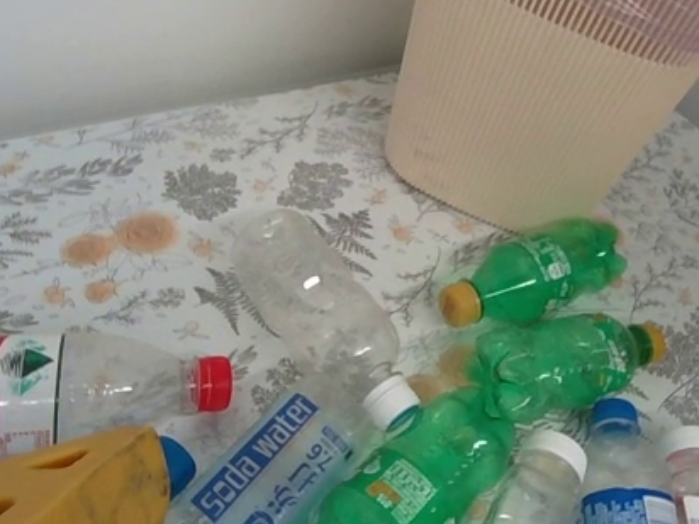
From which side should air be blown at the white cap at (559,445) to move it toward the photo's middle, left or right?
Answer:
right
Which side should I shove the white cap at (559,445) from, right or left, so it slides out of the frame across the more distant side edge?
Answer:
right
